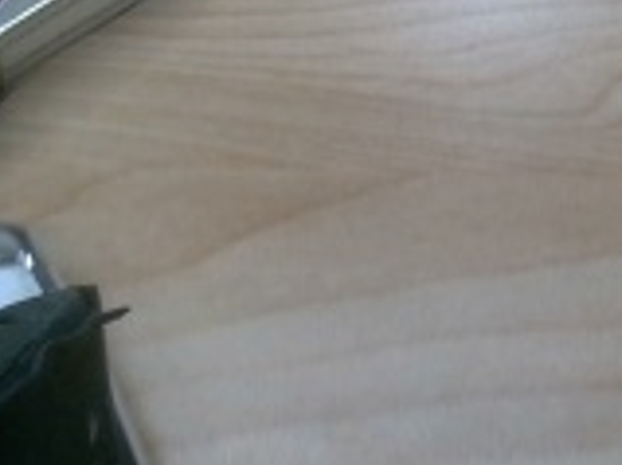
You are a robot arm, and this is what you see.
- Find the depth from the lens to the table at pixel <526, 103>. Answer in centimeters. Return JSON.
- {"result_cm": 16.3}
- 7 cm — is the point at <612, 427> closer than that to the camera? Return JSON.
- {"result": false}
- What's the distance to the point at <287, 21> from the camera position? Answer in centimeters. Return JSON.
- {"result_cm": 18.0}
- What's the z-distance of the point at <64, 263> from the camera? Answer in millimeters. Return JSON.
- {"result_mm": 153}
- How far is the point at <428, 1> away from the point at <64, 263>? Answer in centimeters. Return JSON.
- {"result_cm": 9.0}
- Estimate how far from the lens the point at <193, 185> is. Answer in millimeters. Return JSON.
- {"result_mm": 159}
